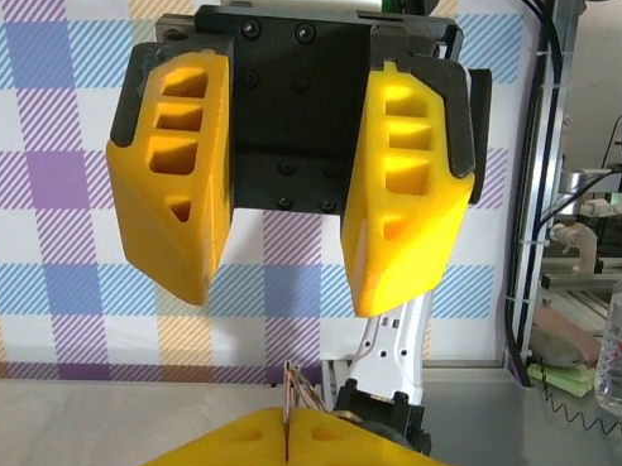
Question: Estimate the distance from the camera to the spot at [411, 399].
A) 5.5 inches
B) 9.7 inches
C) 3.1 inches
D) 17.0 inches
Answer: D)

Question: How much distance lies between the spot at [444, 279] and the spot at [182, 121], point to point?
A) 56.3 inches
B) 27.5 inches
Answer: B)

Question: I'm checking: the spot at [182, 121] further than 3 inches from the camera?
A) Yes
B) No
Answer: A)

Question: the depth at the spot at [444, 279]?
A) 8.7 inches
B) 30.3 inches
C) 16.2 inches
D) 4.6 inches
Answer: B)

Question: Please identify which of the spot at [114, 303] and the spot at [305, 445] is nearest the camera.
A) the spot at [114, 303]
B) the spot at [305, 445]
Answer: B)

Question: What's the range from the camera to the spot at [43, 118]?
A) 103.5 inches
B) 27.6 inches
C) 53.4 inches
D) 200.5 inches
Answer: B)

